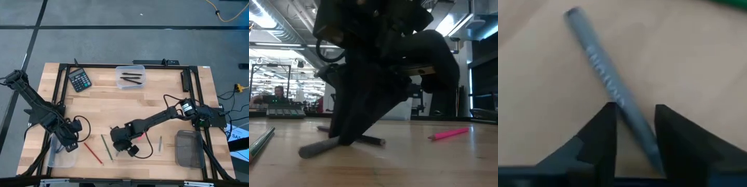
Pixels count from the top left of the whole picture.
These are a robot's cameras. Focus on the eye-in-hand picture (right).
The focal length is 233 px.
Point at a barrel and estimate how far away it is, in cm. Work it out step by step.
Pixel: (627, 115)
Edge pixels: (570, 9), (662, 167)
Size in the image = √((662 − 570)² + (167 − 9)²) = 183 px
Physical size ≈ 7.7 cm
Depth = focal length × physical size / size in the image = 233 × 7.7 / 183 = 9.8 cm
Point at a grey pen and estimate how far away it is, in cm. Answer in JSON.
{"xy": [596, 55], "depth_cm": 9.8}
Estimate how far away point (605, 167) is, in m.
0.072
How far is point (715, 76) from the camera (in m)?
0.104
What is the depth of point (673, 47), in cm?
10.3
